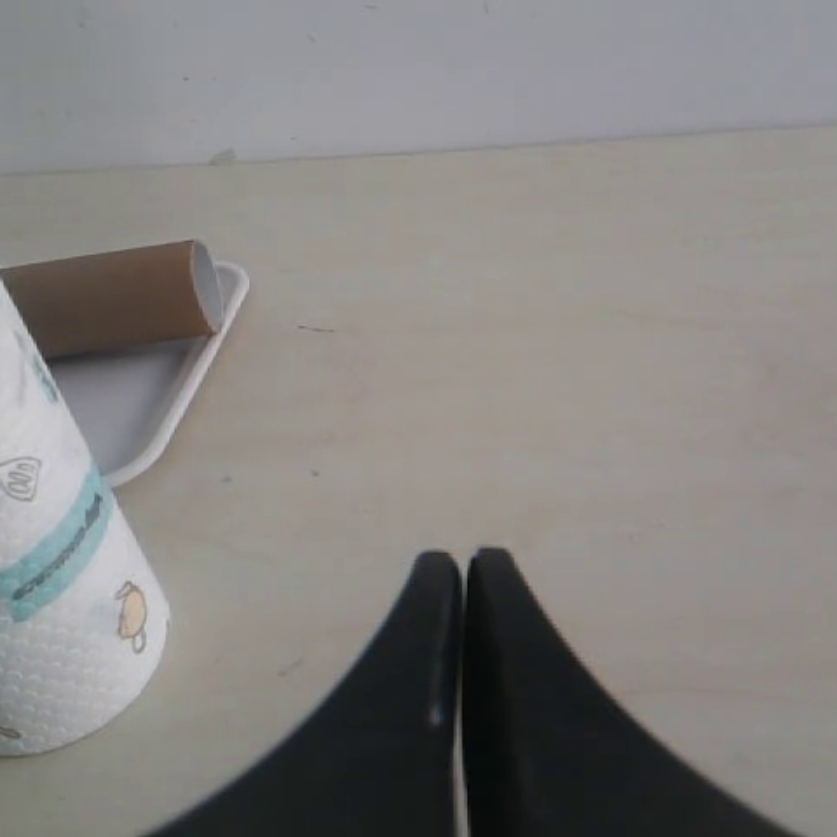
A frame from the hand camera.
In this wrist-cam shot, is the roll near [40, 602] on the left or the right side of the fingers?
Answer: left
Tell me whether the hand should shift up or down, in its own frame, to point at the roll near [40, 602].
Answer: down
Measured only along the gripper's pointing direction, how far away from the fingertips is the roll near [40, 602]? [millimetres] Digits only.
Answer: 116
